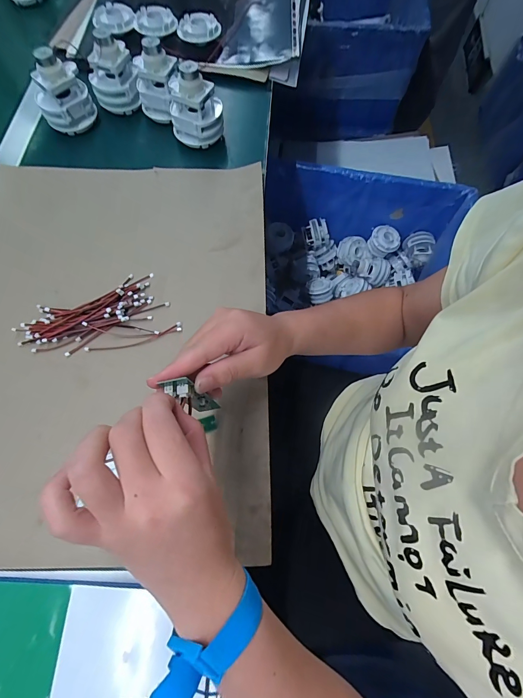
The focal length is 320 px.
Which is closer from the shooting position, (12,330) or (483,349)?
(483,349)

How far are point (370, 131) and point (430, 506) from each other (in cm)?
128.2

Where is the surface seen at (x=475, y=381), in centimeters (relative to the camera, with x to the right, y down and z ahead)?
(14.2, 2.2, 21.6)

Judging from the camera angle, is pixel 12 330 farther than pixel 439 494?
Yes

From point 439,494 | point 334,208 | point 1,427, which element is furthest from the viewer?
point 334,208

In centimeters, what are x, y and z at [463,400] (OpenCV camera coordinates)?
(13.7, 3.5, 22.0)

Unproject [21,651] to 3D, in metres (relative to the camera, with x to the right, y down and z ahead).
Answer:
(-0.188, 0.237, 0.248)

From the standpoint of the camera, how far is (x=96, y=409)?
339mm

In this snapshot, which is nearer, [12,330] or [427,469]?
[427,469]

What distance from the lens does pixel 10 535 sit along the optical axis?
280mm

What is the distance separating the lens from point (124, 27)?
0.504 metres

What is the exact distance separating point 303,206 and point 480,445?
685 mm

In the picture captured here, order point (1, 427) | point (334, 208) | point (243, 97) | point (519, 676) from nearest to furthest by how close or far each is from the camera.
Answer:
point (519, 676), point (1, 427), point (243, 97), point (334, 208)

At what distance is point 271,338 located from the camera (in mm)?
264

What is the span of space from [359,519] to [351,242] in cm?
64.0

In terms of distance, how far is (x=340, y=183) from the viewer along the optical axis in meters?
0.706

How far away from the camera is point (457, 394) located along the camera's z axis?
0.737ft

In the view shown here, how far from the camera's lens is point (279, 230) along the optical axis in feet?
2.533

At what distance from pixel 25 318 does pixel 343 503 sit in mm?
435

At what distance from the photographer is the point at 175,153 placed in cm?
46.3

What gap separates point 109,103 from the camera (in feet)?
1.549

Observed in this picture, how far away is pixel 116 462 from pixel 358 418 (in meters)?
0.343

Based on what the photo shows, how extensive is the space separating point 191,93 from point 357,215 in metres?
0.478
